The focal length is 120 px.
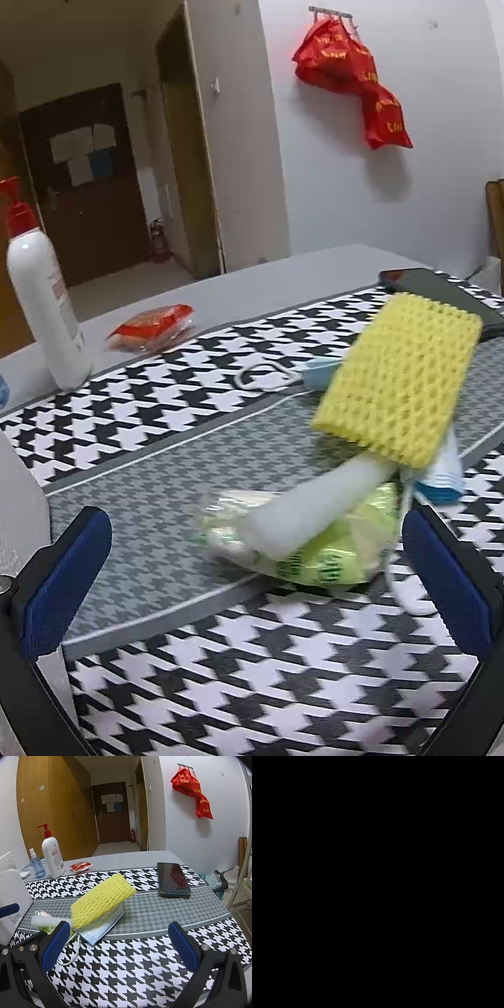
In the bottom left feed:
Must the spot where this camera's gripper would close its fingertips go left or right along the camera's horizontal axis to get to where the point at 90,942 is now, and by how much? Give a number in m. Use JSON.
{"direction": "left", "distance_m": 0.047}

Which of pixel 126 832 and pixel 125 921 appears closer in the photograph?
pixel 125 921

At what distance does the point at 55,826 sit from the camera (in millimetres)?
1154

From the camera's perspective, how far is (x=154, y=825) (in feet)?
4.922

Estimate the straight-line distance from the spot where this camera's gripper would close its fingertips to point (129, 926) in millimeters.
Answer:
77

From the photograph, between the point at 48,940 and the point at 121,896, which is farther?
the point at 121,896

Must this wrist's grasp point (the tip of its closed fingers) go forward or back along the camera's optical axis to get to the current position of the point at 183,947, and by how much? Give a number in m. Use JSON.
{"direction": "back", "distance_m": 0.053}

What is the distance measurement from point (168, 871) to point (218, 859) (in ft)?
5.194

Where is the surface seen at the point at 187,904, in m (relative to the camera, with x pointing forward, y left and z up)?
(0.226, -0.132, -0.046)

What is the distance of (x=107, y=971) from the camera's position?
12.8cm

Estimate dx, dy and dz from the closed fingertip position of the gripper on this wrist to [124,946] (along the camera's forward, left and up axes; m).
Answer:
(0.036, -0.005, -0.055)

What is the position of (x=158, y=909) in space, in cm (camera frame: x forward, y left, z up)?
(22.4, -6.6, -5.3)

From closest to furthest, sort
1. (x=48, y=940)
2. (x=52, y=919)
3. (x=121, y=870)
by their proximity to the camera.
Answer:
(x=48, y=940), (x=52, y=919), (x=121, y=870)

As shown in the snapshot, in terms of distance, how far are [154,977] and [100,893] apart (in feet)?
0.504

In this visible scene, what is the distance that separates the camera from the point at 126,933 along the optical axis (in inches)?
7.21

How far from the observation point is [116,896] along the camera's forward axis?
0.584 ft

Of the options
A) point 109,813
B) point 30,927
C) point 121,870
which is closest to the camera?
point 30,927

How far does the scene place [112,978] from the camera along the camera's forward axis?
0.119 metres

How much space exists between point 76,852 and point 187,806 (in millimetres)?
1787

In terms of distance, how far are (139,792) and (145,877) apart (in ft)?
8.585

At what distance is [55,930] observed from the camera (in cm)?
8.2

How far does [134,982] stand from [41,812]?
66.51 inches

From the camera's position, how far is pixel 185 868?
14.23 inches

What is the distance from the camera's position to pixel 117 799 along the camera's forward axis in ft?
9.816

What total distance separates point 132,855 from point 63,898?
0.317m

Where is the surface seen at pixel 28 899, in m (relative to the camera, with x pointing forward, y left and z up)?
(0.240, 0.265, -0.045)

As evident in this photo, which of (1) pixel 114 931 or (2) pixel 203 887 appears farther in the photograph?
(2) pixel 203 887
